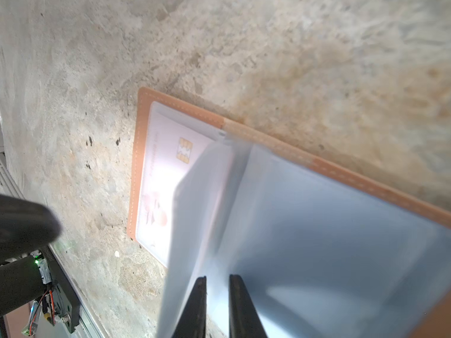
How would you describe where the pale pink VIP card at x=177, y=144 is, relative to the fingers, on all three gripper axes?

left: 2.2 centimetres, up: 4.9 centimetres, forward: 5.2 centimetres

